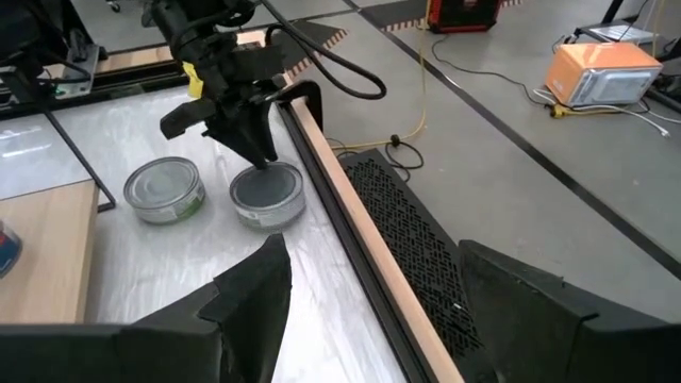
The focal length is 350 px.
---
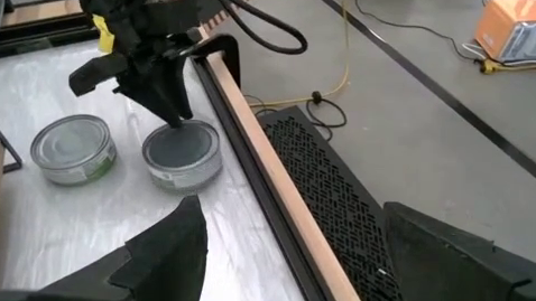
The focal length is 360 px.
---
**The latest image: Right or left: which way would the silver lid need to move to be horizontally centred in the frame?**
Right.

